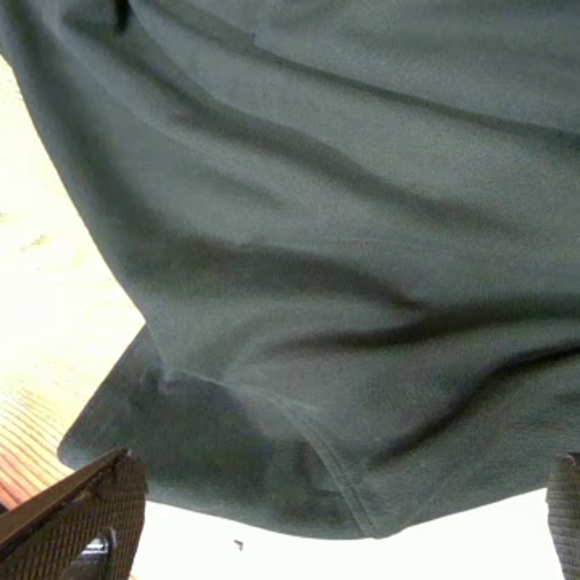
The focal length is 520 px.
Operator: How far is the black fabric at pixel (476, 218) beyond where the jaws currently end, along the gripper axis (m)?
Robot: 0.155 meters in the pointing direction.
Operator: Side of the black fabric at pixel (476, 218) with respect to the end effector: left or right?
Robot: For the black fabric at pixel (476, 218), it's right.
